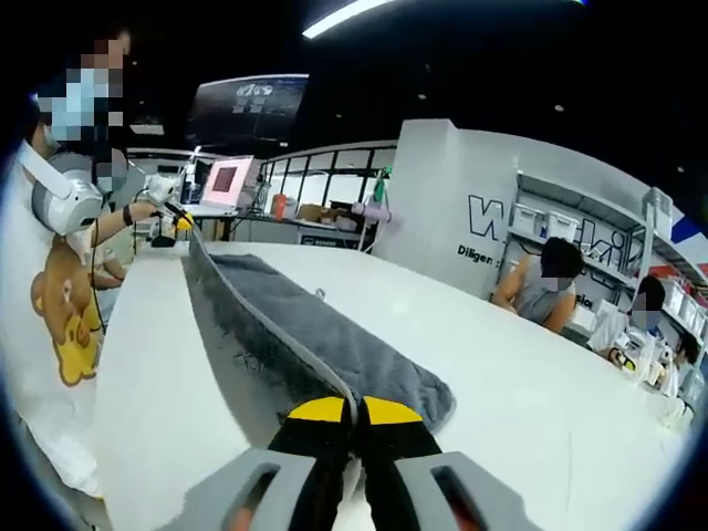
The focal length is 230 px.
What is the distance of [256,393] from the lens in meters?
0.201

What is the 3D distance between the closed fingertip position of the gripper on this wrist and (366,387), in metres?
0.135

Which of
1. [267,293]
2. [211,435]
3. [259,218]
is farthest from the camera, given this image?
[259,218]

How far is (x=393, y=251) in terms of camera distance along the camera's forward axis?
9.839 ft

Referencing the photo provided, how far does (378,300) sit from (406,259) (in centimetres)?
239.2

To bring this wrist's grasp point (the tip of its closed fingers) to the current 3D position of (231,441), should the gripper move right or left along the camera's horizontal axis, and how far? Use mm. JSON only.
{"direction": "left", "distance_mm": 119}

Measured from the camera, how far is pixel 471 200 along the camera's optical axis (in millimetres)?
2331

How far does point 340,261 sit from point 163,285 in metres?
0.692

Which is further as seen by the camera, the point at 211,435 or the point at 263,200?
the point at 263,200

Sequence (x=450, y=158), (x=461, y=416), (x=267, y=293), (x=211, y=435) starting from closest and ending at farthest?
1. (x=211, y=435)
2. (x=461, y=416)
3. (x=267, y=293)
4. (x=450, y=158)

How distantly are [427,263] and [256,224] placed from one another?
1.979 metres

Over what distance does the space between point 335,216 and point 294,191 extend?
265.1cm

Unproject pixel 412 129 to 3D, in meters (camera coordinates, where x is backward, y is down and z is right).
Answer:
(-2.682, -2.189, 0.806)

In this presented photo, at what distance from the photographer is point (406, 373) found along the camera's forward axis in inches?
11.47

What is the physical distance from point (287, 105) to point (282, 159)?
5.757 metres

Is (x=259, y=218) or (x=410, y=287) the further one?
(x=259, y=218)

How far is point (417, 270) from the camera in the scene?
2.811m

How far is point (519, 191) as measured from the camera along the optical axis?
187.1 centimetres

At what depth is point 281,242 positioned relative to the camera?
7.601 ft

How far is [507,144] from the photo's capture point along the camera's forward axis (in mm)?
1942

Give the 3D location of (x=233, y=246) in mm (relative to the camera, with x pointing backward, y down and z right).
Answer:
(-828, -155, -480)

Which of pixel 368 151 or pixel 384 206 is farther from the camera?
pixel 368 151

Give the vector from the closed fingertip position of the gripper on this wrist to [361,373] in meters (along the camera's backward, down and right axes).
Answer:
(-0.146, 0.054, -0.004)

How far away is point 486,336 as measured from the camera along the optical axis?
0.503 metres

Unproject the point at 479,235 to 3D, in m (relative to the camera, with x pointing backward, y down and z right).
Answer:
(-2.308, -0.562, 1.400)

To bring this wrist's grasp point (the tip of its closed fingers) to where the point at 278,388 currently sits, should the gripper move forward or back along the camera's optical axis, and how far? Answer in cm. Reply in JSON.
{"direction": "forward", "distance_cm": 6.9}

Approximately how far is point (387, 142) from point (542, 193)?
107.50 inches
